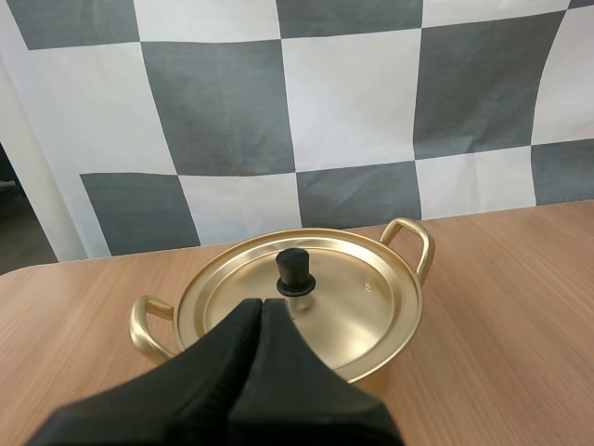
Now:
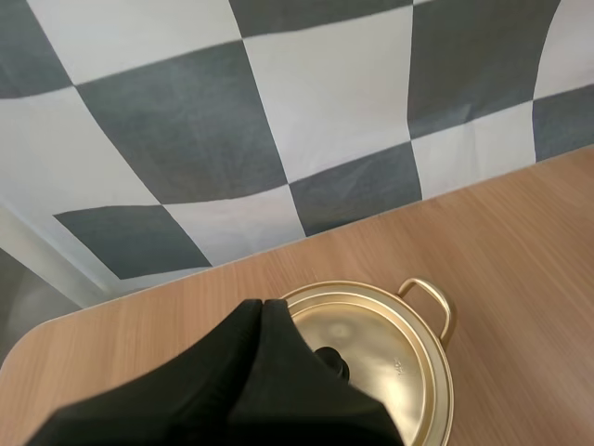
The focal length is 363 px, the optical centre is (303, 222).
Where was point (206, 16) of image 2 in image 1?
[257, 12]
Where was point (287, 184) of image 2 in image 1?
[294, 172]
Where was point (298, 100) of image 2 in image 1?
[317, 97]
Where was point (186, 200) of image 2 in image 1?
[200, 172]
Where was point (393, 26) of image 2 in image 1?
[404, 45]
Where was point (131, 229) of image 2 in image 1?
[142, 201]
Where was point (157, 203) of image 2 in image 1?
[174, 172]
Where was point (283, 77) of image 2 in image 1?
[308, 74]
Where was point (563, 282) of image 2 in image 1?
[559, 288]
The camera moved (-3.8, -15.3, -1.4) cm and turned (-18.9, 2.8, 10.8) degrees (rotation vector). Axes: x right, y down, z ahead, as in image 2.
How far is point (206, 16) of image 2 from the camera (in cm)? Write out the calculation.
In image 1: (257, 12)
Lens distortion: small
With the camera's turn undone = (257, 12) rotated by (18.9, -2.8, -10.8) degrees = (156, -178)
Shift in y = -178 - 16 = -194 px
Pixels from centre = -178 - 222 = -400 px
Depth = (focal length · move down - pixels from centre · move ahead) / shift = (363 · (-15.3) - (-400) · (-1.4)) / (-194) = (-5553.9 - 560) / (-194) = -6113.9 / (-194) = 31.5 cm
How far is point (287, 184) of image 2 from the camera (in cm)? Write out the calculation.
In image 1: (294, 172)
Lens distortion: small
With the camera's turn undone = (294, 172) rotated by (18.9, -2.8, -10.8) degrees = (252, 44)
Shift in y = 44 - 184 = -140 px
Pixels from centre = 44 - 222 = -178 px
Depth = (focal length · move down - pixels from centre · move ahead) / shift = (363 · (-15.3) - (-178) · (-1.4)) / (-140) = (-5553.9 - 249.2) / (-140) = -5803.1 / (-140) = 41.5 cm
